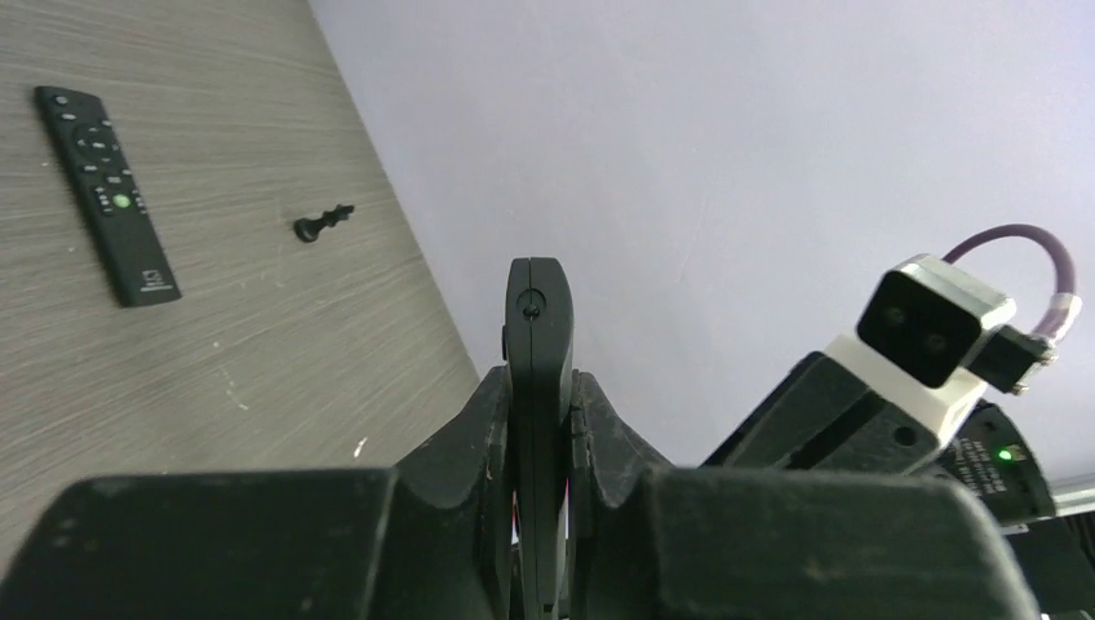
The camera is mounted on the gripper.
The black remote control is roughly 1.5 in across.
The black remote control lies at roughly 14.5 in from the camera.
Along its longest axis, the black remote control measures 6.0 in.
